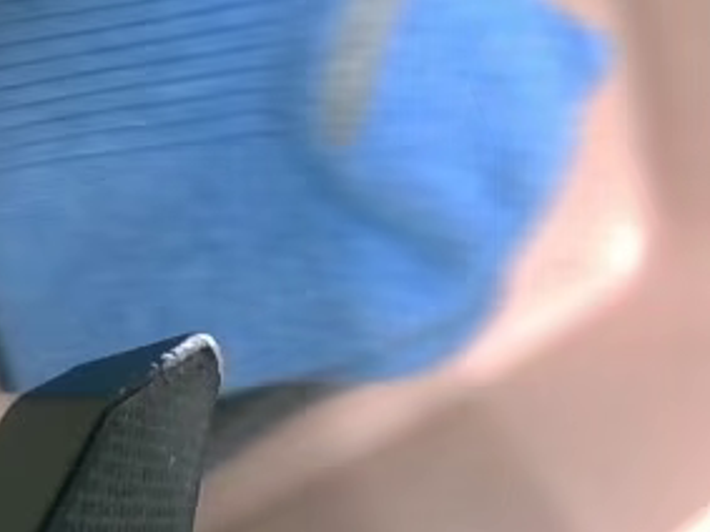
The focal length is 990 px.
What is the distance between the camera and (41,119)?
0.552 feet

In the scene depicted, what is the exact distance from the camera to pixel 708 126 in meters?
0.276

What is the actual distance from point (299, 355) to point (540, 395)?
0.355 ft

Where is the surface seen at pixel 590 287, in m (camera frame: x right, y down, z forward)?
(0.073, 0.007, 0.298)

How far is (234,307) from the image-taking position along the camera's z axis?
181mm

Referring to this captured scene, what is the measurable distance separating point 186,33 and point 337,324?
0.192 ft

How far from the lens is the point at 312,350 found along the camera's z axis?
18.6 cm

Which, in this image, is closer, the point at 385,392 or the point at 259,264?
the point at 259,264

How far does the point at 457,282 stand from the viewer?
18.6cm

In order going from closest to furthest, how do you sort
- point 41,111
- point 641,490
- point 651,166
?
point 41,111, point 641,490, point 651,166

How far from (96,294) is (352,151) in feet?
0.168

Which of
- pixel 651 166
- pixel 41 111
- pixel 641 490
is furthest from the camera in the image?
pixel 651 166

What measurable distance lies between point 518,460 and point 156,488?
178 millimetres

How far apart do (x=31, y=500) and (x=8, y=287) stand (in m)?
0.113

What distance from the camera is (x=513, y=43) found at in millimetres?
175

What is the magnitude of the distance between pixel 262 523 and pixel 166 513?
168mm

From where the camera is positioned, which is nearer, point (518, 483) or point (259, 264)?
point (259, 264)

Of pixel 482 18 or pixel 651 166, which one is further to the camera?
pixel 651 166

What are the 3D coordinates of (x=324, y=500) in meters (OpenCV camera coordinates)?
(-0.008, 0.061, 0.255)

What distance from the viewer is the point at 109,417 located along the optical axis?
76mm

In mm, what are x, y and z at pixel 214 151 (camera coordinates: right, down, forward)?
(-24, -19, 171)

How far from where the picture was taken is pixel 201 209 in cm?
17.5

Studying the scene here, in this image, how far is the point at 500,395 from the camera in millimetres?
277
